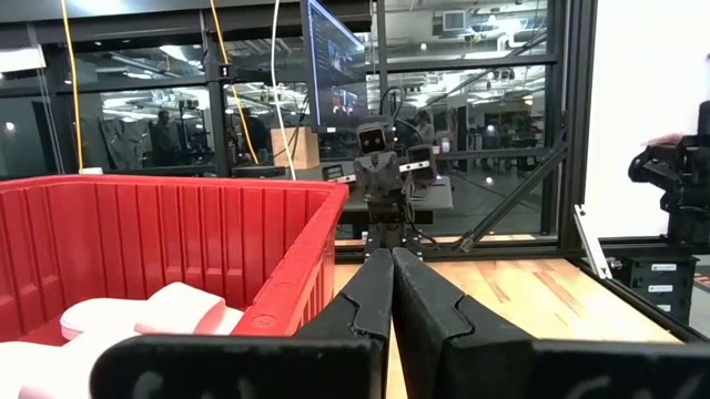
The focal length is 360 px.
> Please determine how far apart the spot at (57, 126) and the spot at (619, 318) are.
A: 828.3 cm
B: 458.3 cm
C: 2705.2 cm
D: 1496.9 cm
B
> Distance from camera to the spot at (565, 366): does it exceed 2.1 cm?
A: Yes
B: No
A
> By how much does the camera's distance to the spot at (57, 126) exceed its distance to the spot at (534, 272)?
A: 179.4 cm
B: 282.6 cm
B
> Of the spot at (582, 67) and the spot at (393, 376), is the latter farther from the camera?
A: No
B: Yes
A
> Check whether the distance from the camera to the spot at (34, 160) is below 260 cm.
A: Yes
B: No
B
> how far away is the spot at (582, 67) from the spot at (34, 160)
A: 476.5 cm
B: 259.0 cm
A
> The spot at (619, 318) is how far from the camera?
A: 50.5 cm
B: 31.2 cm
A
